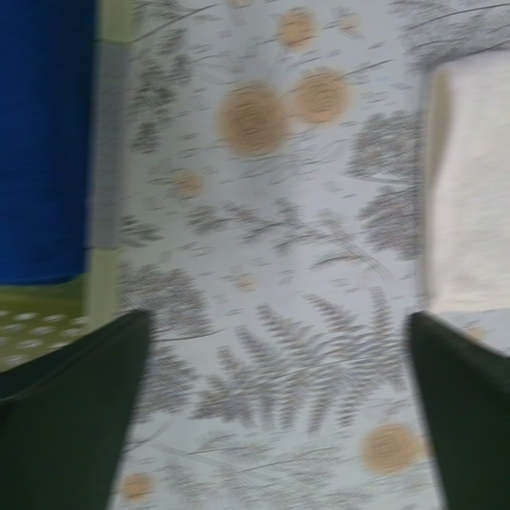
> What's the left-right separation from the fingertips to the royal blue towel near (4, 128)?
Left by 0.116 metres
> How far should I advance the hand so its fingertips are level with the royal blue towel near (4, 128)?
0.083 metres
